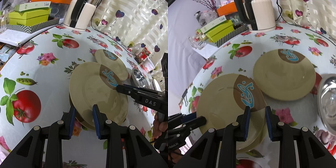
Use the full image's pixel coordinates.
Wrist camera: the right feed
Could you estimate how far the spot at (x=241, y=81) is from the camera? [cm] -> Somewhere near 15.3 cm.
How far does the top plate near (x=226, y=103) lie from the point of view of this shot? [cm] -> Estimated at 14.9 cm.
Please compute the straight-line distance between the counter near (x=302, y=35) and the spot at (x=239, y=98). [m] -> About 0.374 m, straight-line.
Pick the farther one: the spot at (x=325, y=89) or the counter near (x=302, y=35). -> The more distant is the counter near (x=302, y=35).
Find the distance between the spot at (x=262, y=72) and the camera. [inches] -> That's 7.3 in.
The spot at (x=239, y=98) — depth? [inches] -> Estimated at 5.7 in.
